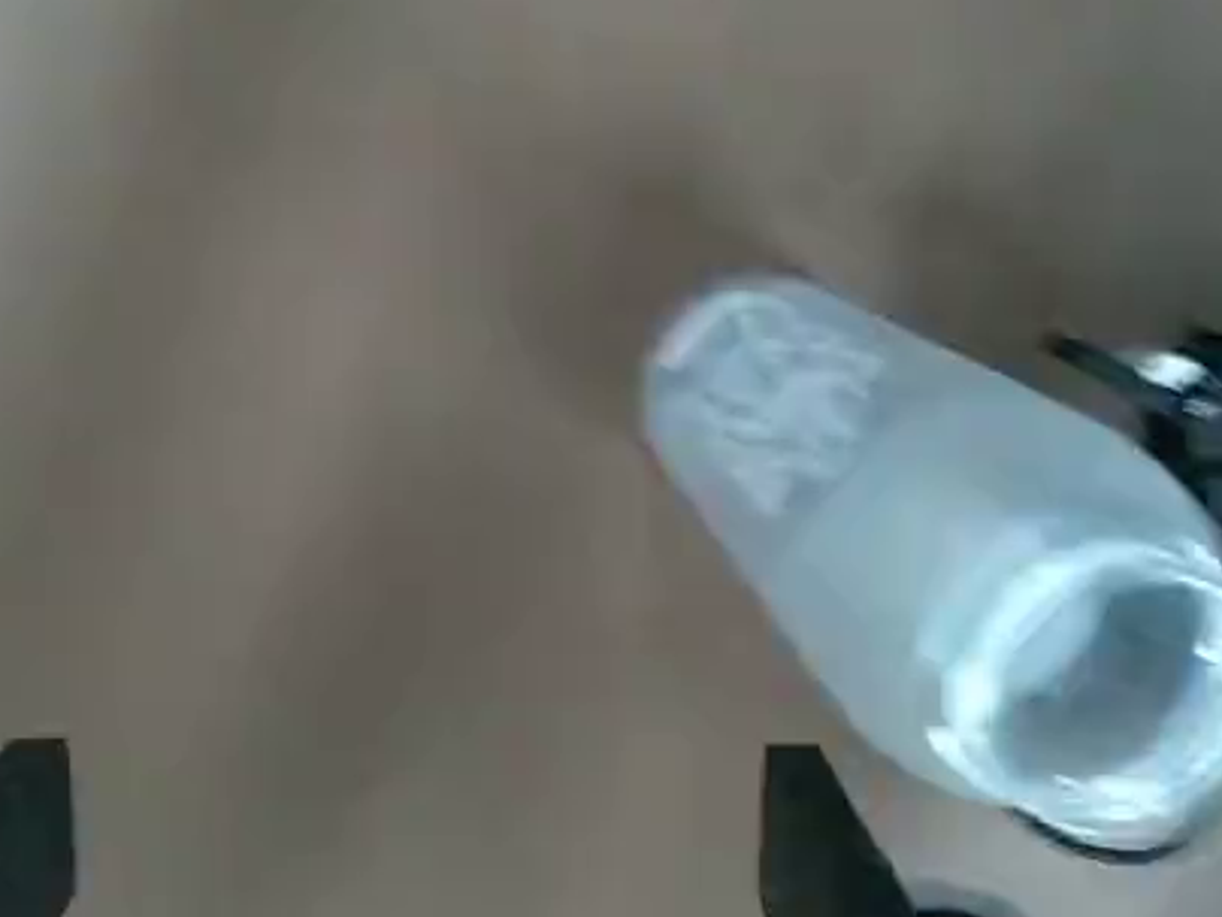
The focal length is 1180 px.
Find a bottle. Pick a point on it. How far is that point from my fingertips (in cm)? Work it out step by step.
Where the fingertips would meet: pixel (424, 761), depth ≈ 15.6 cm
Bottle: pixel (1014, 603), depth ≈ 23.7 cm
Forward = object depth − fingertip depth = 23.7 − 15.6 = 8.1 cm
Right of the fingertips ≈ 11.5 cm
Down from the fingertips ≈ -0.5 cm
Straight-line distance = √(forward² + right² + down²) = √(8.1² + 11.5² + (-0.5)²) = 14.1 cm
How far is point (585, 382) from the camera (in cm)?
44.2
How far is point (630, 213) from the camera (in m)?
0.429
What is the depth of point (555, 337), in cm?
43.7
